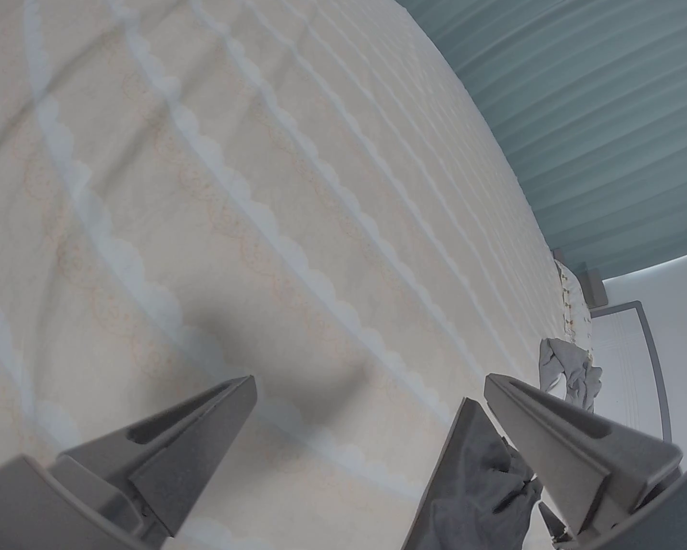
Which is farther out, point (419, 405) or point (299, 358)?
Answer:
point (419, 405)
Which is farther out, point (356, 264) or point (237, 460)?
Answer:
point (356, 264)
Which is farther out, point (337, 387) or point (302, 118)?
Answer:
point (302, 118)
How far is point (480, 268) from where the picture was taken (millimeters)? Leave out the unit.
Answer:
341
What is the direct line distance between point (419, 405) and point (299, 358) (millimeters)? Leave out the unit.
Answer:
120
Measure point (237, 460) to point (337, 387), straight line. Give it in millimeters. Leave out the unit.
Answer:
74
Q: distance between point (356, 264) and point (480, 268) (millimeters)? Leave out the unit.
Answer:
246
